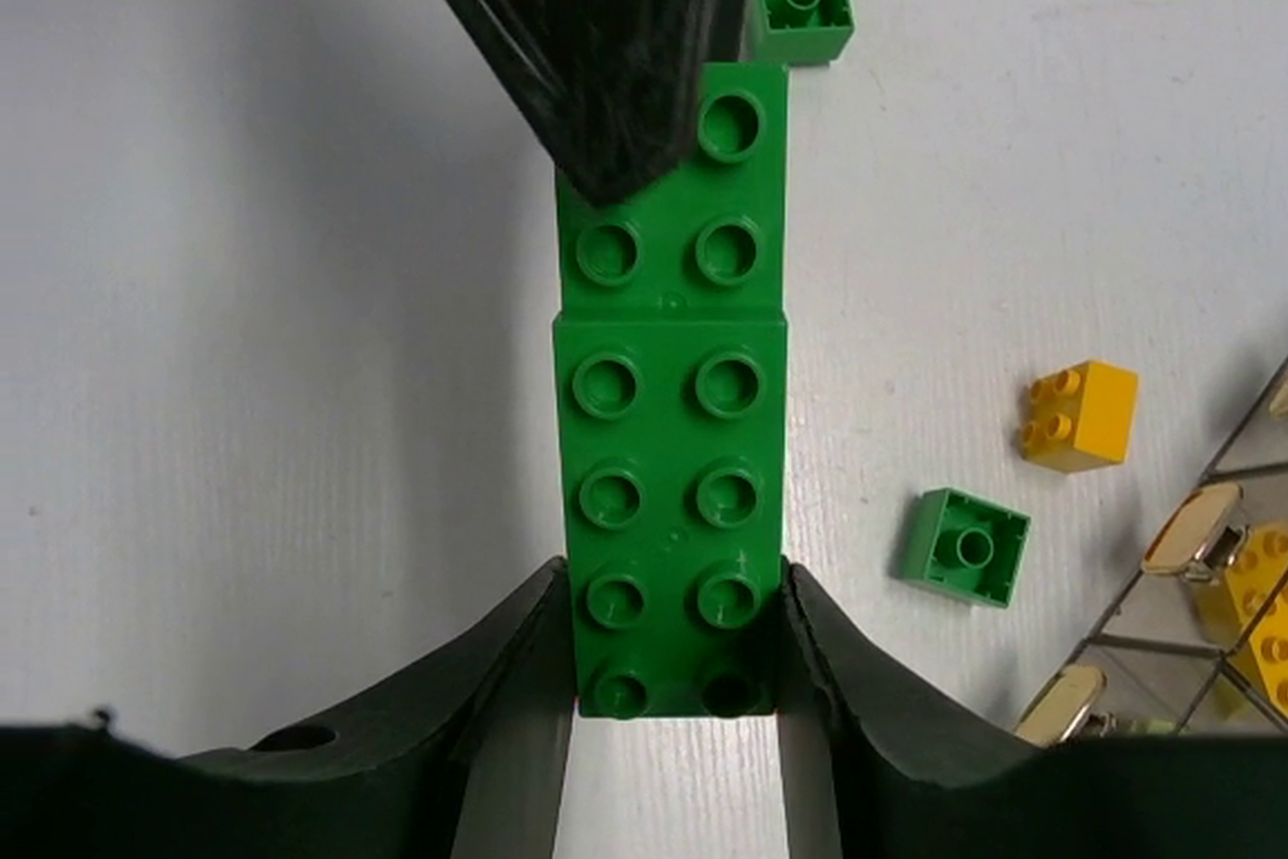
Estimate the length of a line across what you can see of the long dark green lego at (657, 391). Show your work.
Physical size ~ 3.1 cm
Edges: (557, 391), (783, 391)
Size in pixels = 783 - 557 = 226 px
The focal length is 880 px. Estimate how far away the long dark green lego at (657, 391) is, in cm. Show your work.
Depth = focal length * physical size / size in pixels = 880 * 3.1 / 226 = 12.1 cm
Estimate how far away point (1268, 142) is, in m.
0.352
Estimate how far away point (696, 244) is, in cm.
11.6
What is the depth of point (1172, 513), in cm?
32.6
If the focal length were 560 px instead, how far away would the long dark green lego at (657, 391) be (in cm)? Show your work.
Depth = focal length * physical size / size in pixels = 560 * 3.1 / 226 = 7.7 cm
